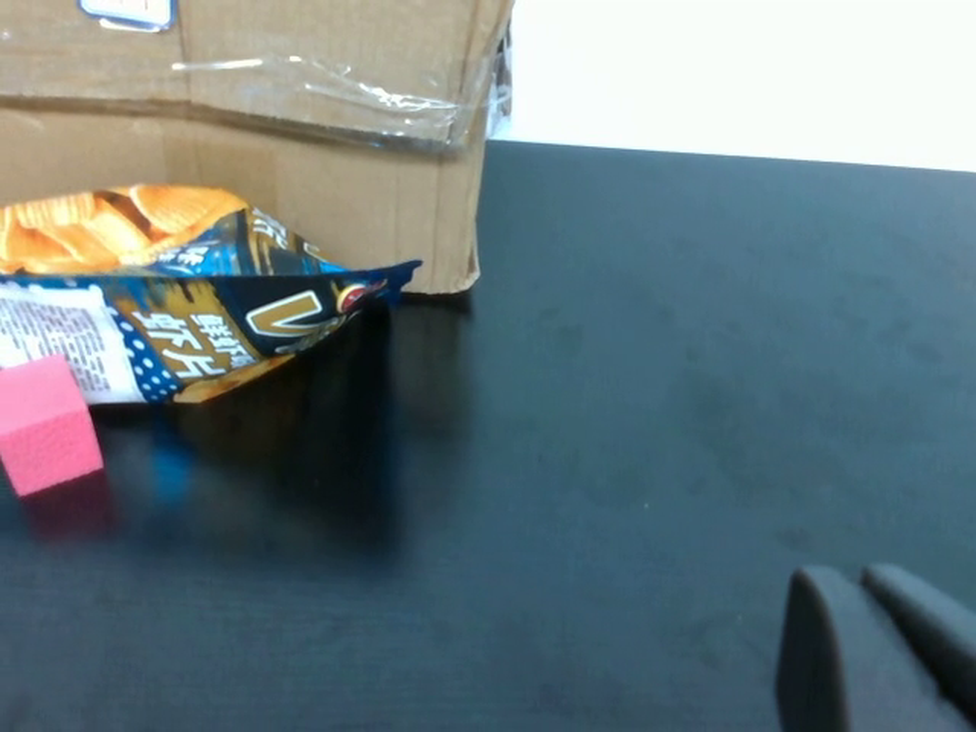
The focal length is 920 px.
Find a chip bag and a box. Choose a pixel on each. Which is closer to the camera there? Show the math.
Chip bag: pixel (174, 293), depth ~ 37.1 cm
Box: pixel (374, 205), depth ~ 46.8 cm
Compare the depths: 37.1 < 46.8
Answer: chip bag
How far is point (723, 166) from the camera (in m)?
0.66
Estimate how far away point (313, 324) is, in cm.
39.0
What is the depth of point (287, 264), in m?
0.37
